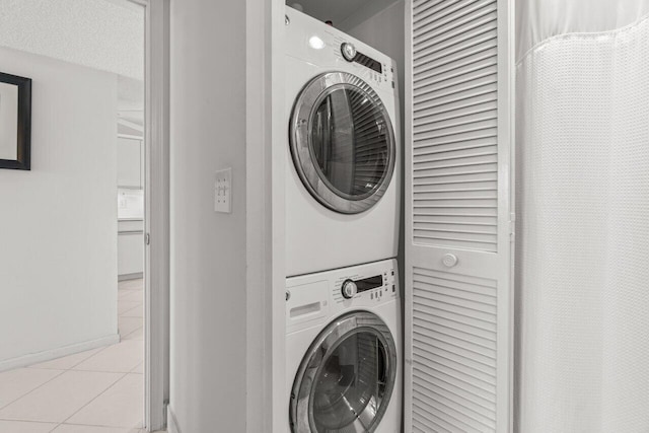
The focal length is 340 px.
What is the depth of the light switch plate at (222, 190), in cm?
99.0
